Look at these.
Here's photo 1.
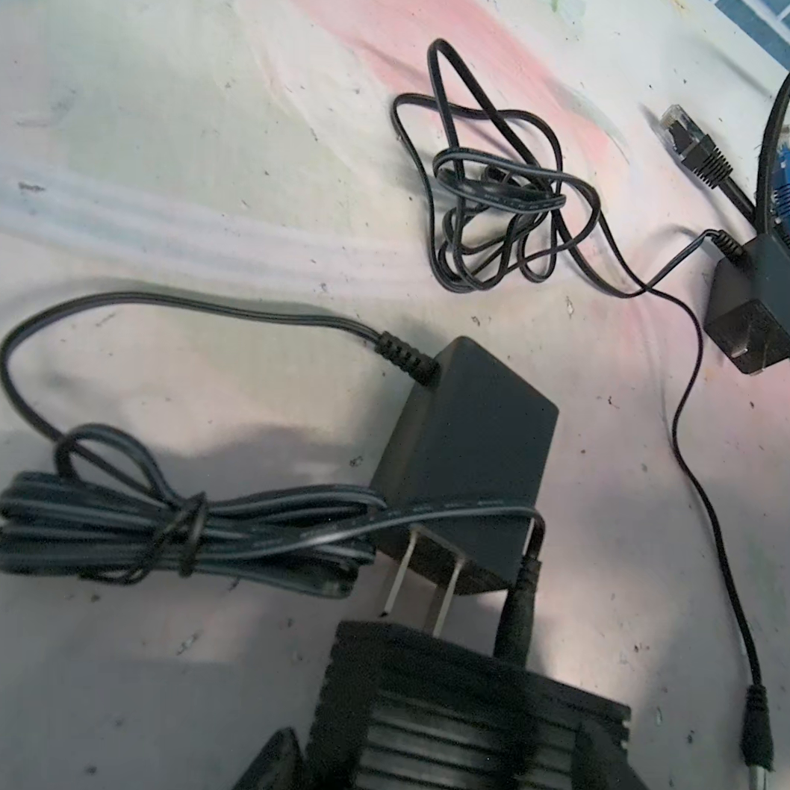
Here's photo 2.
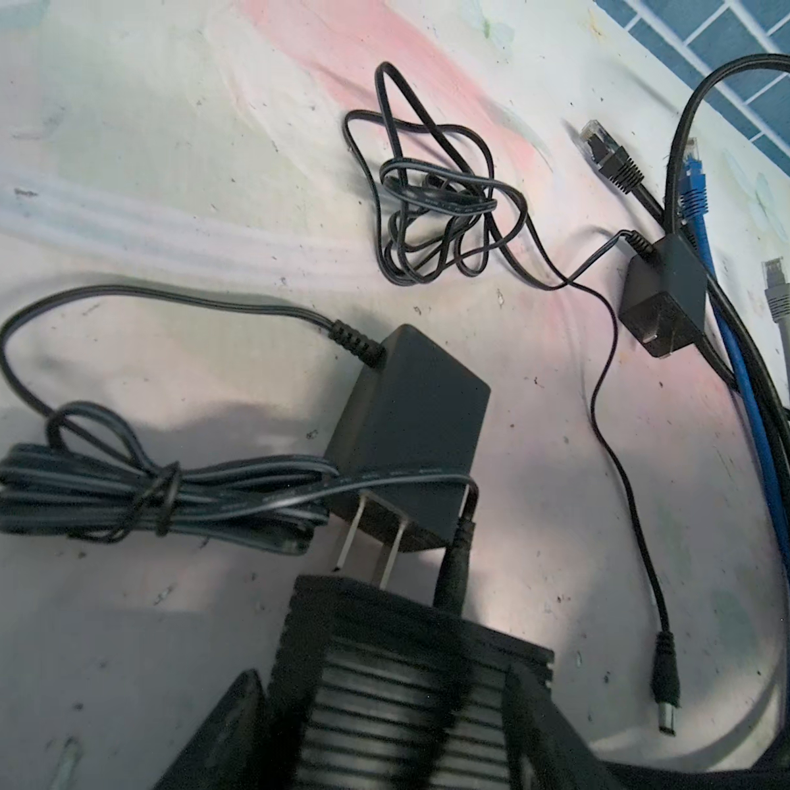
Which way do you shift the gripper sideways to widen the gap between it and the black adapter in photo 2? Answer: left
